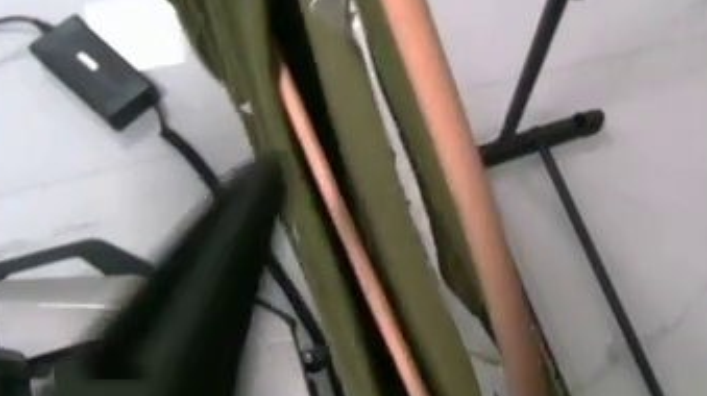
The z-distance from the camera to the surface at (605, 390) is 1041 mm.
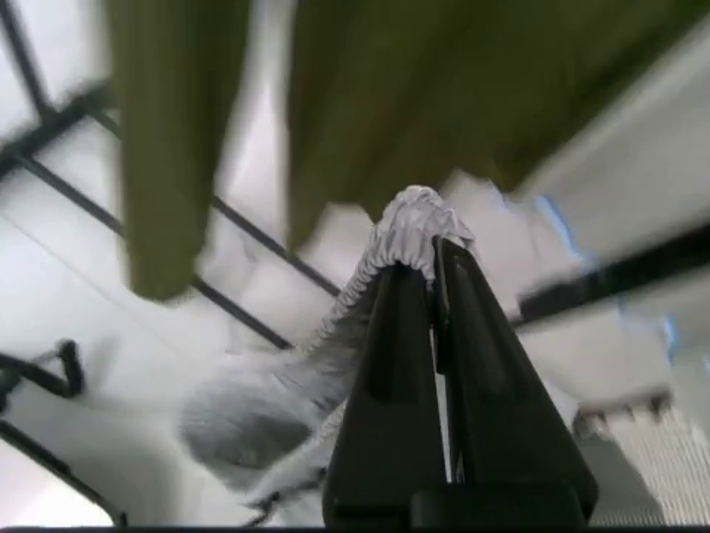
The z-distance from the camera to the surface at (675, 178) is 948 mm.
